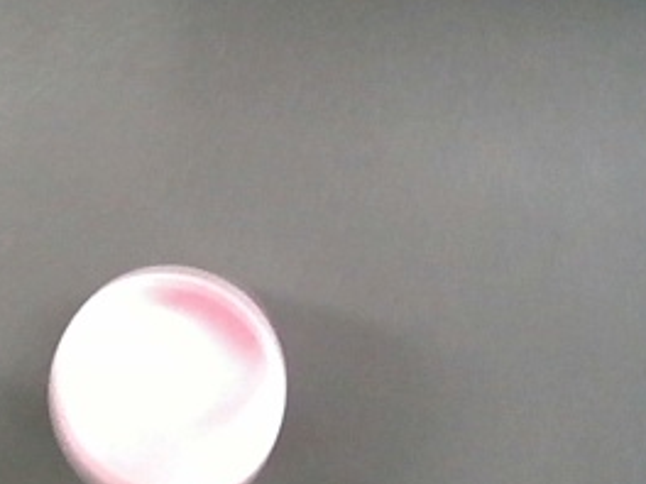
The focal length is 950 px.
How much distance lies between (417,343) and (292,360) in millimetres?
50

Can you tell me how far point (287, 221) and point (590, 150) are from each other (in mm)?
121

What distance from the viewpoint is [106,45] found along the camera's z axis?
38.2 centimetres

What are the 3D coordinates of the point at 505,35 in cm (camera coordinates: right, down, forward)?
(7.0, -8.1, 38.3)

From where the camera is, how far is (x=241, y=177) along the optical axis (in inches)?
15.09

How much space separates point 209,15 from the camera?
382mm

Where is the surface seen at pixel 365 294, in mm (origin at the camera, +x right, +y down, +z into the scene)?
(16, 21, 385)

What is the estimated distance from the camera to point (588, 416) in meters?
0.39

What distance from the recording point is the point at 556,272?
385 millimetres

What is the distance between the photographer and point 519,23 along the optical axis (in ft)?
1.26

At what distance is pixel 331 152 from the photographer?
383 millimetres

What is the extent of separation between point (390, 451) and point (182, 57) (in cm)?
18.0

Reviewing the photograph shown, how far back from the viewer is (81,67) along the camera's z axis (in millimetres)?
382

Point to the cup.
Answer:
(170,387)

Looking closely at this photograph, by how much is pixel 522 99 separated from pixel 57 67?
187 mm
